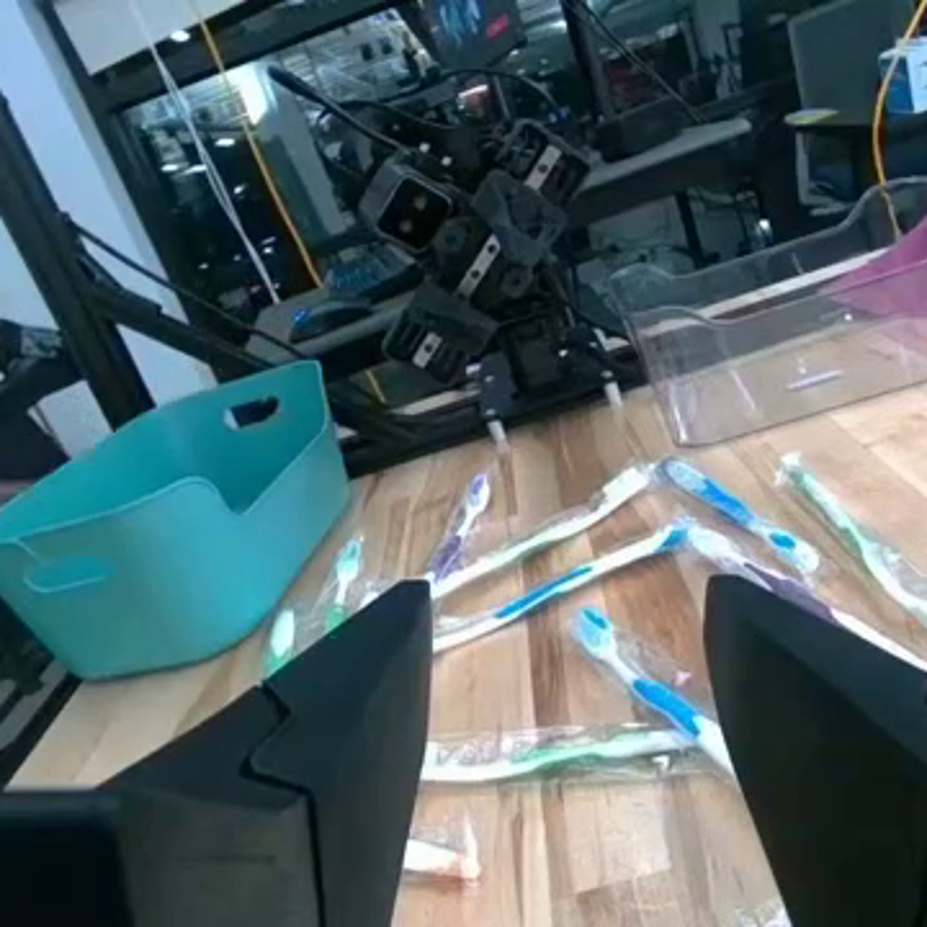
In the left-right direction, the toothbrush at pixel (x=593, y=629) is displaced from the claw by 4 cm to the right.
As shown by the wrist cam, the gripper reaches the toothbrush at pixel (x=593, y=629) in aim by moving down.
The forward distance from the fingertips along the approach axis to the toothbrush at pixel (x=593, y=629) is 28 cm.
